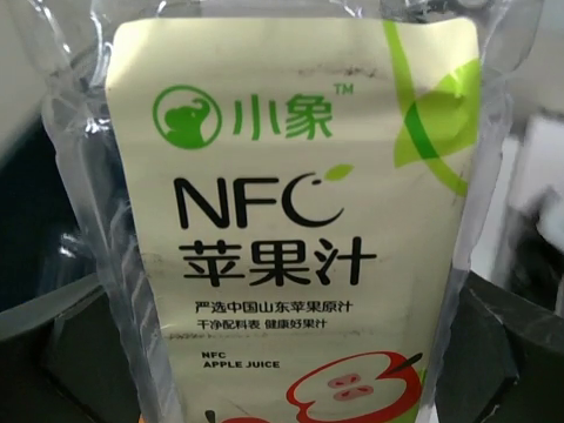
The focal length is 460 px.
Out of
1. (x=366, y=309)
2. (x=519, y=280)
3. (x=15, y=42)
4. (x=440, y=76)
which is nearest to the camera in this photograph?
(x=440, y=76)

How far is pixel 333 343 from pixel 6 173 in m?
0.400

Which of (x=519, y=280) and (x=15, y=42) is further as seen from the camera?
(x=15, y=42)

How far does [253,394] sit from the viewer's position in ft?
0.355

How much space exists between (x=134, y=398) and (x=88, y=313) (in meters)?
0.038

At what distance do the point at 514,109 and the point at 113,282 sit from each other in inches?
32.88

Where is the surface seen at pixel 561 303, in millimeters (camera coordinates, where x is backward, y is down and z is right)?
(-593, 123, 372)

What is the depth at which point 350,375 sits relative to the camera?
0.104m

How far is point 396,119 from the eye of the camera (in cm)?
7.6

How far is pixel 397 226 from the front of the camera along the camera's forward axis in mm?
84

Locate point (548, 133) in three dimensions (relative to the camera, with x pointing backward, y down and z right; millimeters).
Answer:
(-745, -131, 448)

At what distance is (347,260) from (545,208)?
0.519m

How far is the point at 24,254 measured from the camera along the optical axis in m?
0.443

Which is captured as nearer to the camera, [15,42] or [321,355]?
[321,355]

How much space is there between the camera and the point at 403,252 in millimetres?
87

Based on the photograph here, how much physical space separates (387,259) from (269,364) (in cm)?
3.7

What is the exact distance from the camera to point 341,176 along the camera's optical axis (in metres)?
0.081

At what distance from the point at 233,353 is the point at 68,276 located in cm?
44.7

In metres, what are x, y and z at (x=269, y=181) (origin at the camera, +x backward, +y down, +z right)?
(-0.082, -0.005, -0.002)

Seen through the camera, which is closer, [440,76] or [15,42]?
[440,76]

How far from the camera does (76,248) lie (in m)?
0.493

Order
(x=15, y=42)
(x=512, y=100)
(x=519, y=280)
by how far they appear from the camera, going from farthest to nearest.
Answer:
(x=512, y=100) > (x=15, y=42) > (x=519, y=280)

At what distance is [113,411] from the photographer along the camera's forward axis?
111 mm
